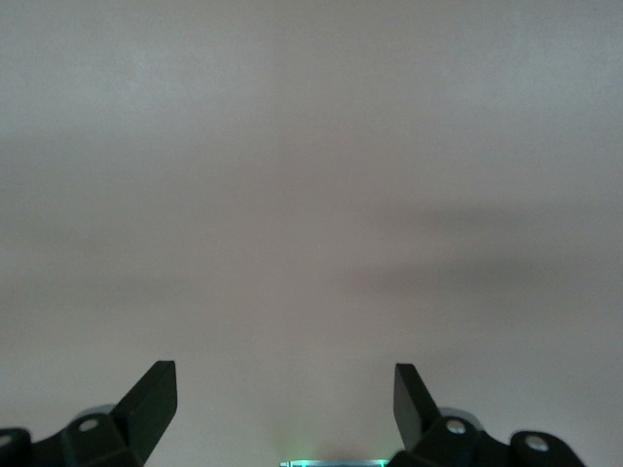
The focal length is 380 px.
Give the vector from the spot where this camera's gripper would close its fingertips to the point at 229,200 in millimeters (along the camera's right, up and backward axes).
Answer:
(-103, 106, -343)

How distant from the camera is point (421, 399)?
4.71 inches

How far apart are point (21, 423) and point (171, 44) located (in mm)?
630

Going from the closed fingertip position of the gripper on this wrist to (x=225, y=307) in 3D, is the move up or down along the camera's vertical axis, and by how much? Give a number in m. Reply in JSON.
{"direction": "down", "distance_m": 0.047}

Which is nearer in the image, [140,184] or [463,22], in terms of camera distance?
[463,22]

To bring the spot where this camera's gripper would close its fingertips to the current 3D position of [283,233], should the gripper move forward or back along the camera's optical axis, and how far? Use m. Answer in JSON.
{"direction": "forward", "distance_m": 0.355}

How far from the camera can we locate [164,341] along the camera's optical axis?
0.563 m

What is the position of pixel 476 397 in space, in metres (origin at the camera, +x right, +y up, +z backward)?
(0.253, -0.254, -0.583)

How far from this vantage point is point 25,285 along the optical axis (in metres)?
0.540

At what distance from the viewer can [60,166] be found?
1.621ft

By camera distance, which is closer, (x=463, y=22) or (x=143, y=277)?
(x=463, y=22)

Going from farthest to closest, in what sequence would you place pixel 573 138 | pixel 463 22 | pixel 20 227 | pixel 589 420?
pixel 589 420 > pixel 20 227 > pixel 573 138 > pixel 463 22

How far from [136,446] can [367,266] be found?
0.433 meters

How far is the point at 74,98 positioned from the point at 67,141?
5.5cm

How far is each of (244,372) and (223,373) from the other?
33mm

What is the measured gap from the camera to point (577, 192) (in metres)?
0.499

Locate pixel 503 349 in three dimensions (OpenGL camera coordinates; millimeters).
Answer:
(285, -173, -562)

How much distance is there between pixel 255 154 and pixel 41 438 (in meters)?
0.580

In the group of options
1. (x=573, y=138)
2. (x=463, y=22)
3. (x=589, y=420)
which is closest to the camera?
(x=463, y=22)

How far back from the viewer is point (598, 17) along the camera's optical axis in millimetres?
445

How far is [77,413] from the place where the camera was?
0.594 meters

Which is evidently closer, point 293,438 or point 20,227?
point 20,227

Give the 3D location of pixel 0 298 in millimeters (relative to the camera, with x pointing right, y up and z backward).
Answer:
(-458, -92, -545)

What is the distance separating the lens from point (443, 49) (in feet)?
1.492

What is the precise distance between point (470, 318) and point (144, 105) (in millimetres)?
534

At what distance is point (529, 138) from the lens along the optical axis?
48.2cm

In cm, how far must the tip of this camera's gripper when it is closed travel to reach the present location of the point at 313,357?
42.5
